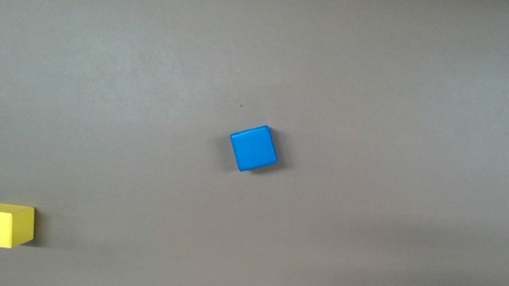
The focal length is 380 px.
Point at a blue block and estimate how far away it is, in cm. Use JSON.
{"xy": [253, 147], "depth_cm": 48.9}
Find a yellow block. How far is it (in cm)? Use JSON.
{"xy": [6, 226], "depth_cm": 51.0}
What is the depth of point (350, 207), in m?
0.55
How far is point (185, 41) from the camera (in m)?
0.52
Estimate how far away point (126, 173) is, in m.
0.55
